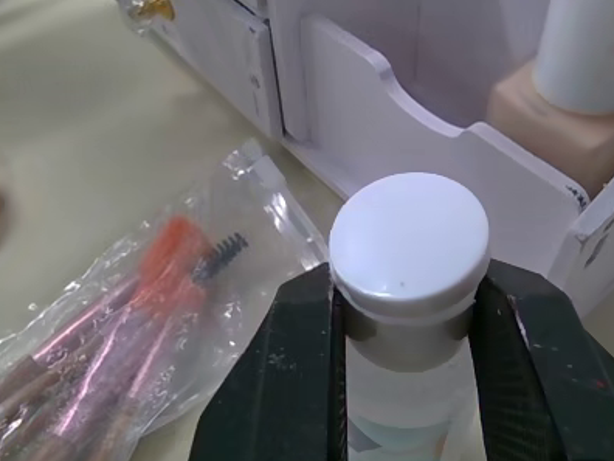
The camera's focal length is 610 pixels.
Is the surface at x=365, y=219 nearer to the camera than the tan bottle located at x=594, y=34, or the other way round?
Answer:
the surface at x=365, y=219
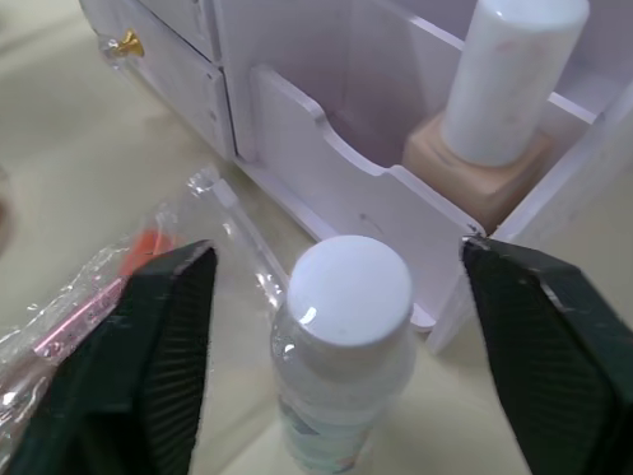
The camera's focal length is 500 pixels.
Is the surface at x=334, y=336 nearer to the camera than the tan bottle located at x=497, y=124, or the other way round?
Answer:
the surface at x=334, y=336
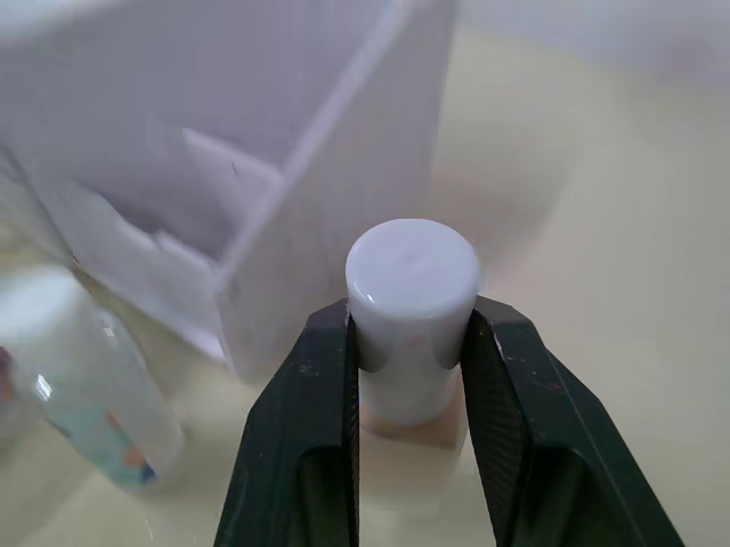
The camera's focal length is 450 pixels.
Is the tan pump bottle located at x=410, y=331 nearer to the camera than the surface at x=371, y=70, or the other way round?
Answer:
the tan pump bottle located at x=410, y=331
